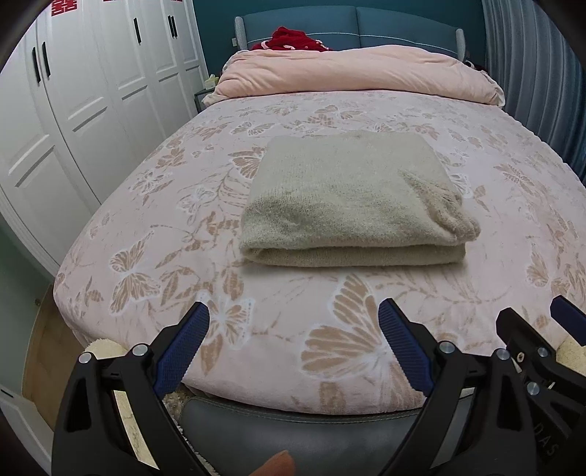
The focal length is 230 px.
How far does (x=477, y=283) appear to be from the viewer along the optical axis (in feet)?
0.606

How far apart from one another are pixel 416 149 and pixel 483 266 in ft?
0.601

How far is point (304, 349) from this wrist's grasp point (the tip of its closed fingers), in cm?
8.0

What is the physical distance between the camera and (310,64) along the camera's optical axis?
77.7cm

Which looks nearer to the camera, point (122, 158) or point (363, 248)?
point (363, 248)

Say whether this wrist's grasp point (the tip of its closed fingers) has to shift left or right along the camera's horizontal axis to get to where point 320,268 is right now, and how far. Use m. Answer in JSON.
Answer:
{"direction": "right", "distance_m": 0.029}

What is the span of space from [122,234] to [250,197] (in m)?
0.262

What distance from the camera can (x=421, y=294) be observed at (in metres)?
0.193

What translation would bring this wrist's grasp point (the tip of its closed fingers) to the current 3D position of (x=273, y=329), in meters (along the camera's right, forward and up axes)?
(-0.017, 0.062, -0.048)

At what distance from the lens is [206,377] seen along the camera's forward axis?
0.171 metres

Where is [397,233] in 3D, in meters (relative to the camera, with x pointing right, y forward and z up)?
(0.097, 0.193, 0.004)

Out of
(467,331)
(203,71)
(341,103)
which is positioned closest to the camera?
(467,331)

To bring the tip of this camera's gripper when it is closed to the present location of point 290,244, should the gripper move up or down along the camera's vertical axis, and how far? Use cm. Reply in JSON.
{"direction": "up", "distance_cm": 2.9}

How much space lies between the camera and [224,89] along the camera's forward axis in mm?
854

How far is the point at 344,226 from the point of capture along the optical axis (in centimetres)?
19.8

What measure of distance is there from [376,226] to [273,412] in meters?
0.207

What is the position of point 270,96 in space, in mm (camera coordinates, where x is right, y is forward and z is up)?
(-95, 820, 599)

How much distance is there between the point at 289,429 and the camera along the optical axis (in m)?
0.156

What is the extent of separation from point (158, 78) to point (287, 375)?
1783 millimetres

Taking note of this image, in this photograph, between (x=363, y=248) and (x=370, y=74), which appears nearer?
(x=363, y=248)

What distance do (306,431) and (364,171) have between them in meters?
0.275

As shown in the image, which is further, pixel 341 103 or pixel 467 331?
pixel 341 103

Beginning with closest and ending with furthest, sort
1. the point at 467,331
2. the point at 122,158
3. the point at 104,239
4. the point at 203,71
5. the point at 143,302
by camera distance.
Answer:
the point at 467,331, the point at 143,302, the point at 104,239, the point at 122,158, the point at 203,71

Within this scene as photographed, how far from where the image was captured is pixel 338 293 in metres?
0.208

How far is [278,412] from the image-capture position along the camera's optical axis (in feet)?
0.564

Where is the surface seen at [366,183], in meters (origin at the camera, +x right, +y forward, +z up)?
(0.076, 0.219, 0.056)

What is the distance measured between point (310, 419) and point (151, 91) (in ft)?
5.694
